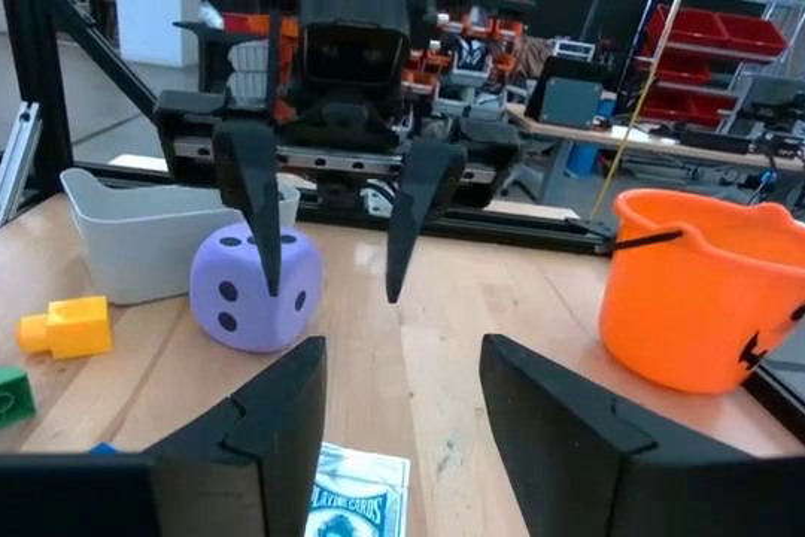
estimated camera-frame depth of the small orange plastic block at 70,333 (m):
0.336
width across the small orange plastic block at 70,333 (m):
0.041
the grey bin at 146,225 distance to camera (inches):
14.9
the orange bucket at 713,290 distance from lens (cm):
33.5
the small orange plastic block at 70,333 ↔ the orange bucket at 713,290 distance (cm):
45.3
